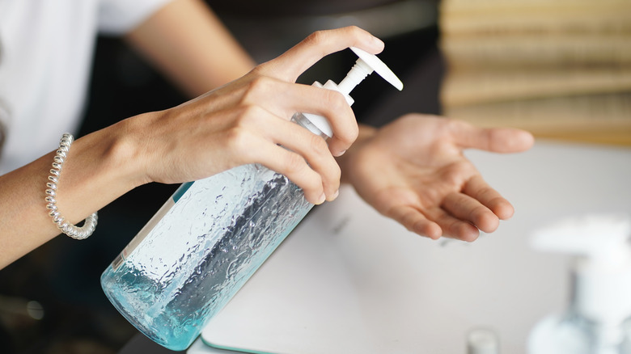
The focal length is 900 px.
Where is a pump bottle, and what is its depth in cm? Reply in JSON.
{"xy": [213, 237], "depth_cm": 50.6}
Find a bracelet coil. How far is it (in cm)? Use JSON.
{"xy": [52, 195], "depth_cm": 50.1}
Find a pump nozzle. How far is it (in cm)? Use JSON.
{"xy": [353, 82], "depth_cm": 49.3}
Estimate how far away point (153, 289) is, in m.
0.504
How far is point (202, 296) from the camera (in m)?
0.514
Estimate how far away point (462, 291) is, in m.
0.570
